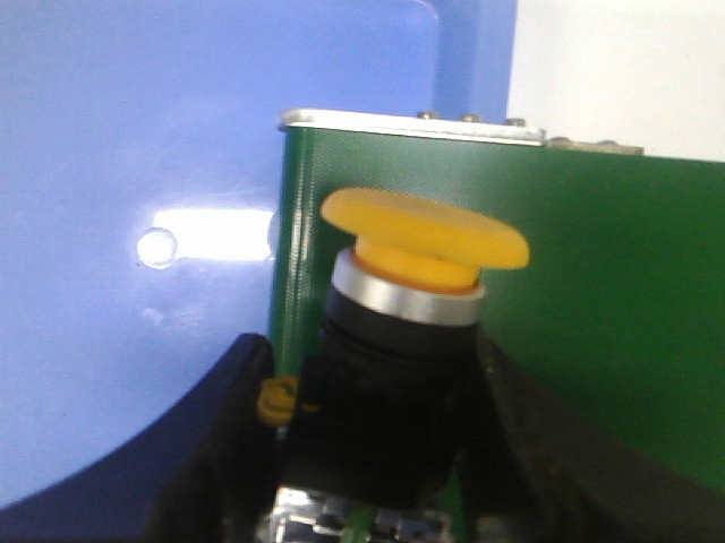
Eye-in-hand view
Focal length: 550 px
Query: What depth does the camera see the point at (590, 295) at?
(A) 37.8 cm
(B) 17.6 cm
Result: B
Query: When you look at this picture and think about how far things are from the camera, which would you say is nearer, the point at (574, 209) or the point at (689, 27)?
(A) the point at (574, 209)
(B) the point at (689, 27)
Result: A
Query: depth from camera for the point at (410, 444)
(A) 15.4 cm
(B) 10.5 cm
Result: B
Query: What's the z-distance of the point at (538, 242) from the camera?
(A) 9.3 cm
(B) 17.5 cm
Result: B
